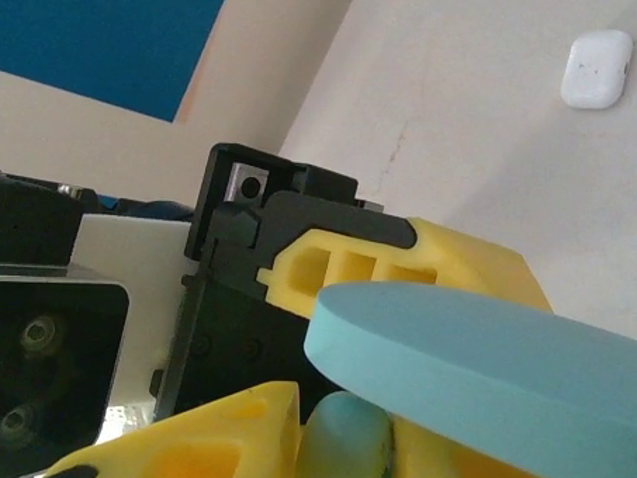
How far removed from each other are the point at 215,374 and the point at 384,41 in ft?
1.780

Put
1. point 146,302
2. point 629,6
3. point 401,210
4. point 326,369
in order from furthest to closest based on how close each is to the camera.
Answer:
point 401,210 → point 629,6 → point 146,302 → point 326,369

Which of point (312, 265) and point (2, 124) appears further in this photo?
point (2, 124)

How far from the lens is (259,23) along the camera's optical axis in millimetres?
696

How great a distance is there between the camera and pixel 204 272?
0.143m

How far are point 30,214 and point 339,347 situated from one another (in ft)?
0.254

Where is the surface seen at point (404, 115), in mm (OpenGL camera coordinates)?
(90, 129, -569)

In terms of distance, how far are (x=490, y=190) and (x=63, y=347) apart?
41.6 cm

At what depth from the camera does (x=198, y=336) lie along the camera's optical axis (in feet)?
0.470

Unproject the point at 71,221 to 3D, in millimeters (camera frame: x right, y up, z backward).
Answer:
(-53, 4, -119)

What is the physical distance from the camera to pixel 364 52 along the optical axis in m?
0.637

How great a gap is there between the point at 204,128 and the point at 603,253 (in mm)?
530

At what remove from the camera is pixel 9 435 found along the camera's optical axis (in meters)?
0.108

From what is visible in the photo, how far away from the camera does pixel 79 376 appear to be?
11.8cm

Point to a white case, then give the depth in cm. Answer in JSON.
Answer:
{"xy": [596, 69], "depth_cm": 39.2}

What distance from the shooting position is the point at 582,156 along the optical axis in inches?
16.20

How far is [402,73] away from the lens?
0.581 m

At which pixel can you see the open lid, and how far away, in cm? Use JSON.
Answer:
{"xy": [551, 399], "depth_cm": 5.4}

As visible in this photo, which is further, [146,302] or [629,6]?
[629,6]
